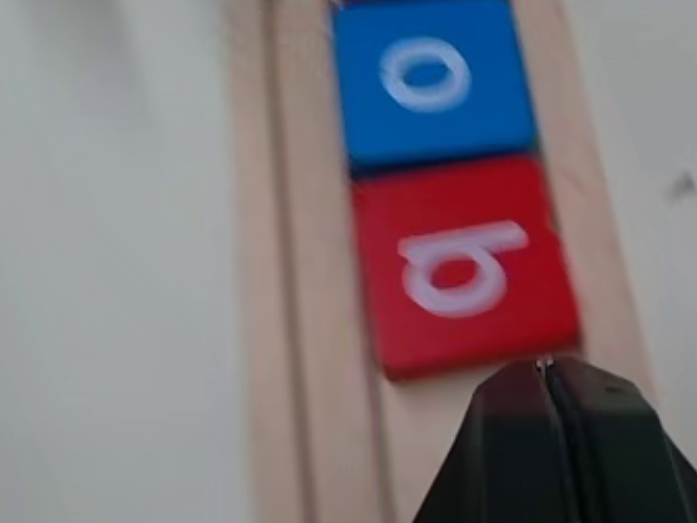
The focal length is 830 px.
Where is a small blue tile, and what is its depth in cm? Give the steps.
Position in the image: (433, 82)
Opposite edges: (340, 91), (523, 64)
Size in the image = √((523 − 340)² + (91 − 64)²) = 185 px
True size ≈ 3.4 cm
Depth = focal length × true size / size in the image = 830 × 3.4 / 185 = 15.3 cm
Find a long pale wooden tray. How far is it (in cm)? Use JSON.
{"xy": [350, 444], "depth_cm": 13.4}
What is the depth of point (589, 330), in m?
0.141
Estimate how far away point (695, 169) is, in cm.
15.5
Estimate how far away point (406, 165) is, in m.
0.144
